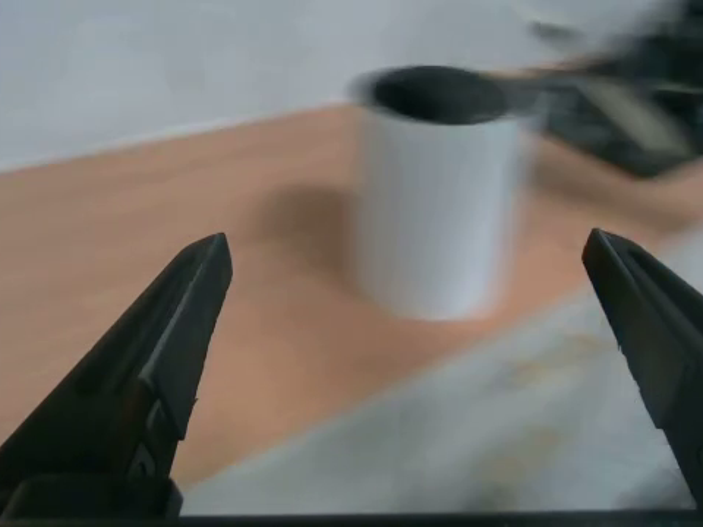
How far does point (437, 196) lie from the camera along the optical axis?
0.371 meters

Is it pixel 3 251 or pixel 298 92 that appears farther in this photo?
pixel 298 92

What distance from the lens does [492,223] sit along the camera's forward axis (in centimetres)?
39.7

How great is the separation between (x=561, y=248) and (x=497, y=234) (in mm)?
183

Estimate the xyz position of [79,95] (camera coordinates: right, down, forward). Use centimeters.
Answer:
(-37.7, -23.4, 68.2)

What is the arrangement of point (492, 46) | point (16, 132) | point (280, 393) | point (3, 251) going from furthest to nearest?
point (492, 46) → point (16, 132) → point (3, 251) → point (280, 393)

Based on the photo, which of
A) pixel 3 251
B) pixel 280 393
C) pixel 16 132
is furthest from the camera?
pixel 16 132

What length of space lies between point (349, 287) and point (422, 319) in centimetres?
8.0

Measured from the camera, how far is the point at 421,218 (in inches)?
15.19

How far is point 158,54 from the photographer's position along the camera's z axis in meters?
0.704

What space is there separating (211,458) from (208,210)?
313 mm

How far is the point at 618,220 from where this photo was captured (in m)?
0.606

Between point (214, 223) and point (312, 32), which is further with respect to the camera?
point (312, 32)

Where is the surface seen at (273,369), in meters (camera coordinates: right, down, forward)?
(-0.064, 0.088, 0.398)

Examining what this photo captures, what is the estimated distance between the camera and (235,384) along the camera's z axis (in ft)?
1.264

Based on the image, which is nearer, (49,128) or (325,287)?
(325,287)

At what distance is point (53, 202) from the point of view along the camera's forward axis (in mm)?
566

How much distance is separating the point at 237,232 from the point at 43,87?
36.7 cm

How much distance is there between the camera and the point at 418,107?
386mm

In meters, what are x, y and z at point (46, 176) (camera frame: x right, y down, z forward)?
(-0.378, -0.108, 0.609)

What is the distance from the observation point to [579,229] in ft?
1.903

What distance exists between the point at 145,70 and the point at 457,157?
0.558m

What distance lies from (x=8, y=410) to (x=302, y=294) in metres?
0.245
